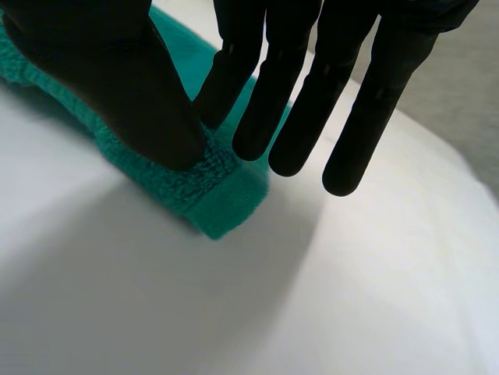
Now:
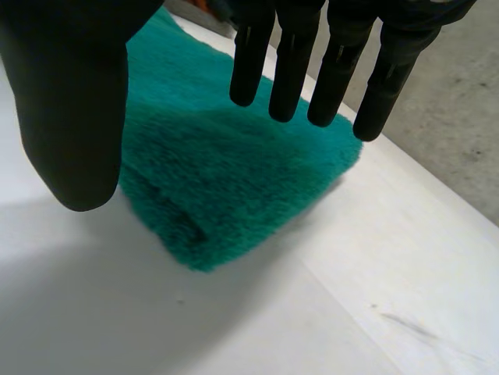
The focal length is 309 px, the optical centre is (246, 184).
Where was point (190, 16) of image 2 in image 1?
out of view
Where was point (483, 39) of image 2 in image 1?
out of view
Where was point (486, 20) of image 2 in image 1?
out of view
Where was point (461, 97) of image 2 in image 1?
out of view
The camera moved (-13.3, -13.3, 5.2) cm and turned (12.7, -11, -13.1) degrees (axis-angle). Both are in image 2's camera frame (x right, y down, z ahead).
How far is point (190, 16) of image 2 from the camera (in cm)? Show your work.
In image 1: out of view, so can't triangulate
Depth ≈ 45.3 cm
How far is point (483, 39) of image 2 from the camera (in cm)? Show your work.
In image 1: out of view, so can't triangulate
Depth ≈ 52.3 cm
